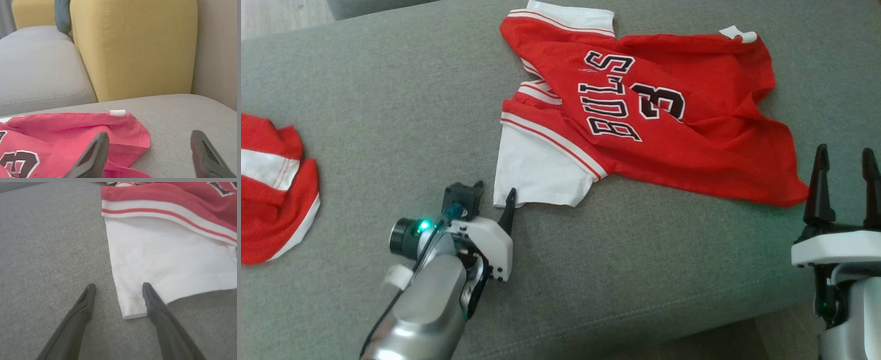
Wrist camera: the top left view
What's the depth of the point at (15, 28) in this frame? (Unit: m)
~3.51 m

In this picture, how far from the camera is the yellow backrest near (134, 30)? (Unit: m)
~0.57 m

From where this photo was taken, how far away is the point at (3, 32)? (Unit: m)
~3.48 m

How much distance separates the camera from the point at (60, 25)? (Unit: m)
~1.92 m

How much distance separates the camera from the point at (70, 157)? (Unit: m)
~0.26 m

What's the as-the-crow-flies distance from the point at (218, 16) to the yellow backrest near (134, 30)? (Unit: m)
~0.23 m

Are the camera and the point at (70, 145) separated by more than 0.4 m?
No

